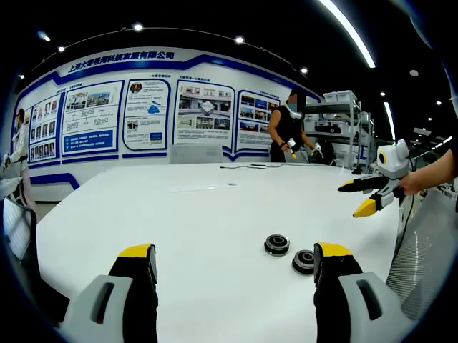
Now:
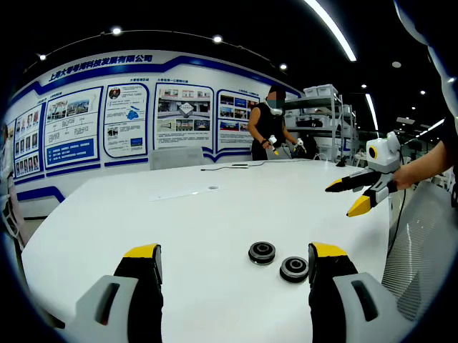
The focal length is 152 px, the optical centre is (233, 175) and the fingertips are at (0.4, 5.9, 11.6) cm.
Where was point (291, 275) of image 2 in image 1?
[303, 266]
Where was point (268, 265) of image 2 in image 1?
[282, 256]
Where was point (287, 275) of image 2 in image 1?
[299, 266]
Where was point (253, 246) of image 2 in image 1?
[269, 238]
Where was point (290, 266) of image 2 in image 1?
[303, 258]
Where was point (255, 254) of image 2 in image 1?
[271, 244]
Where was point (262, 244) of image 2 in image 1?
[278, 236]
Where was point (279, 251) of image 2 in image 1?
[293, 244]
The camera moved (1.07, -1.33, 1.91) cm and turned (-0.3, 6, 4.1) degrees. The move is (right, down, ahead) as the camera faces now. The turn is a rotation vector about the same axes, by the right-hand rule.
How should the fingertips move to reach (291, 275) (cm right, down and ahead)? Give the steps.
In image 1: (303, 266)
Lens distortion: too large to triangulate
Depth by eye ≈ 15.9 cm
Right of the camera ≈ 7.7 cm
Down from the camera ≈ 13.3 cm
Offset = (right, down, depth) - fingertips = (7.7, 13.3, 15.9) - (0.4, 5.9, 11.6) = (7.3, 7.4, 4.3) cm
Between the fingers? no
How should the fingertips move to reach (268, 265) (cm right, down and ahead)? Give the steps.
In image 1: (282, 256)
Lens distortion: too large to triangulate
Depth by eye ≈ 20.1 cm
Right of the camera ≈ 5.3 cm
Down from the camera ≈ 13.9 cm
Offset = (right, down, depth) - fingertips = (5.3, 13.9, 20.1) - (0.4, 5.9, 11.6) = (4.9, 8.0, 8.5) cm
Between the fingers? no
